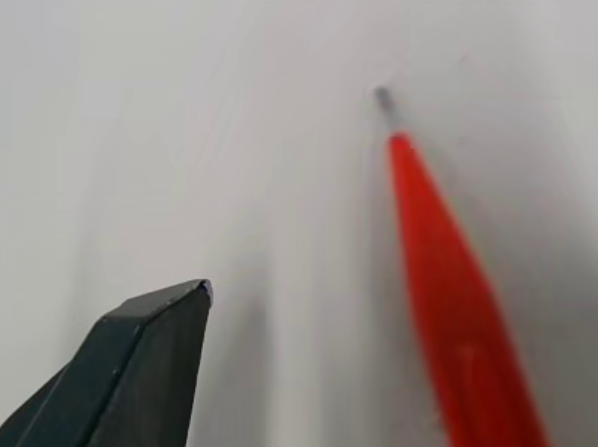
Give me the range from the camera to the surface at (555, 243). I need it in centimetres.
11.4 centimetres or so.

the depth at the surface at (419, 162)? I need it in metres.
I'd estimate 0.132 metres.

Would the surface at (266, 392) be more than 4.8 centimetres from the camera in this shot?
yes

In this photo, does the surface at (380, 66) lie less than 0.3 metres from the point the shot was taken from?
yes

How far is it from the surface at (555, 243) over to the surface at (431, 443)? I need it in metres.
Approximately 0.047 metres.

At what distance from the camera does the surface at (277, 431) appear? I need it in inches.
I'd say 4.3 inches.

